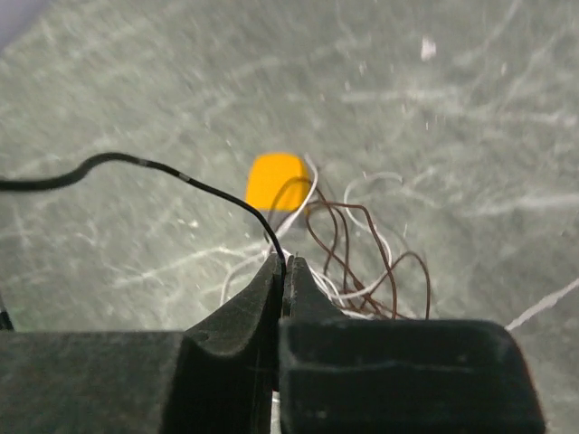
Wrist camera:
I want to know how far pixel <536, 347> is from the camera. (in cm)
Around 22.9 centimeters.

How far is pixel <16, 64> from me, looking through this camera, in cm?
Around 42.9 centimeters.

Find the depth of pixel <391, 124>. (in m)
Around 0.278 meters.

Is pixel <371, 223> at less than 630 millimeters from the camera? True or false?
True.

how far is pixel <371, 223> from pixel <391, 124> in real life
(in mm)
Around 73 millimeters.

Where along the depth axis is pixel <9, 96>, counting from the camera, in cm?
Around 42.6 centimeters.

